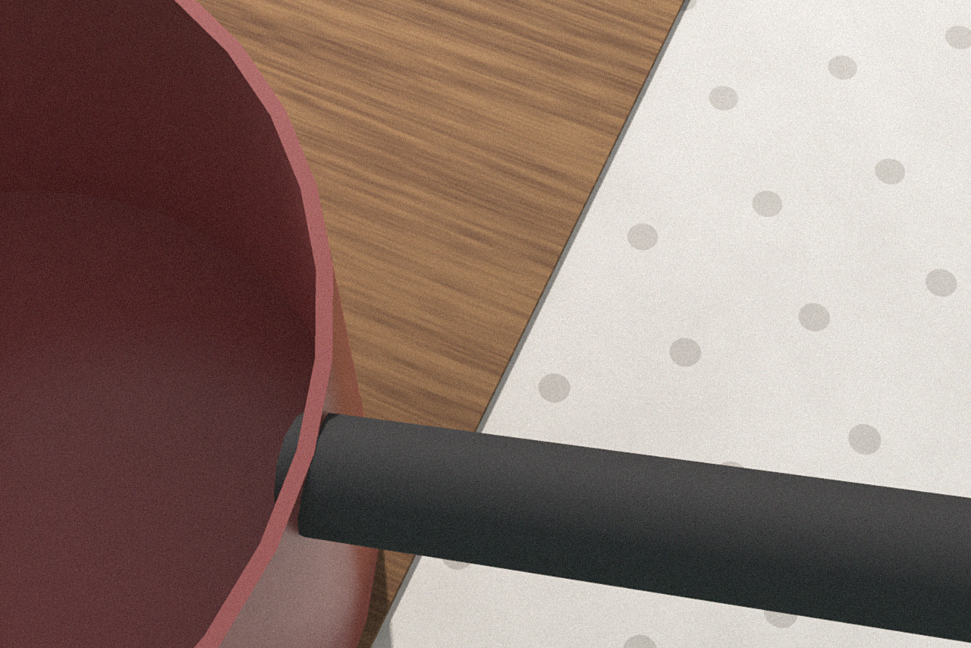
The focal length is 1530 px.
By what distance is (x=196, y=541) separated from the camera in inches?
14.32

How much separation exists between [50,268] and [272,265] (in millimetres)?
64

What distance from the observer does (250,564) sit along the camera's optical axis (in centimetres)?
24.6

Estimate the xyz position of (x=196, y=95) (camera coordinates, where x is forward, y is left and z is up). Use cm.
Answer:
(32.6, 6.2, 4.9)

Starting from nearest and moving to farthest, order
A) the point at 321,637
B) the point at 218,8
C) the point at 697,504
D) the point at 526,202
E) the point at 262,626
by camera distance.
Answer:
1. the point at 697,504
2. the point at 262,626
3. the point at 321,637
4. the point at 526,202
5. the point at 218,8

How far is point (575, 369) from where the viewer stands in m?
0.387

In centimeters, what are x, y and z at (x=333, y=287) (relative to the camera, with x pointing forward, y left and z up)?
(26.8, 2.7, 0.6)

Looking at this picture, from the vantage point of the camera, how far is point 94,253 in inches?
15.66

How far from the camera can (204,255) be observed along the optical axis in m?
0.396

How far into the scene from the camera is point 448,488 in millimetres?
246

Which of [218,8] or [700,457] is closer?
[700,457]

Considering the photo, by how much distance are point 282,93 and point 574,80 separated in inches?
3.18

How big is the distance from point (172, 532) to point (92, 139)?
99 mm

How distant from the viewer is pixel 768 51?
42.6cm

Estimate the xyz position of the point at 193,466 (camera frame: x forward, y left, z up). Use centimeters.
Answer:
(37.2, 7.1, -3.5)

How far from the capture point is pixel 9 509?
369 millimetres

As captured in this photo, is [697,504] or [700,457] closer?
[697,504]

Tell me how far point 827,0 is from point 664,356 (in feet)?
0.397

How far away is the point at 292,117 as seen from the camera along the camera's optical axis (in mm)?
418

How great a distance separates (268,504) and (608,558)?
0.479ft

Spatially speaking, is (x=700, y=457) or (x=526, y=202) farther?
(x=526, y=202)

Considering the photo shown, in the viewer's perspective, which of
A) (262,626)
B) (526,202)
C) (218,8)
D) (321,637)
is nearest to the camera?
(262,626)

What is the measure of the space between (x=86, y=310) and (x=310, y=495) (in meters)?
0.159
